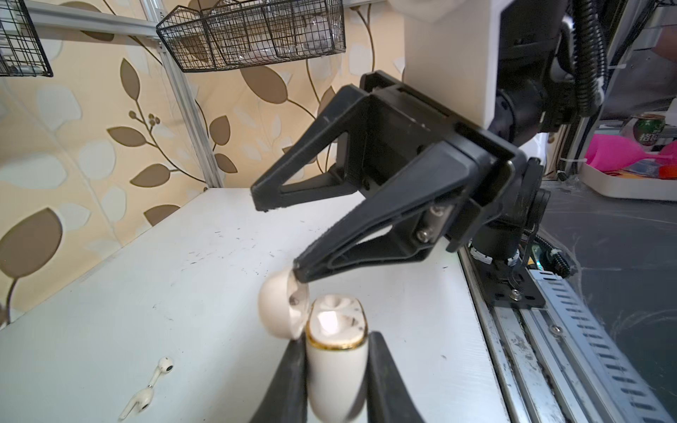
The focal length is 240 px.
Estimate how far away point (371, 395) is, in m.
0.076
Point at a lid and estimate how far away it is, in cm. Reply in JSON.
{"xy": [283, 294], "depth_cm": 8.3}
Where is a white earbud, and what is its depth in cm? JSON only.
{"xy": [142, 398], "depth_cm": 25.6}
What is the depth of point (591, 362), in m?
0.246
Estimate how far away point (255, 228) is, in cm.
53.8
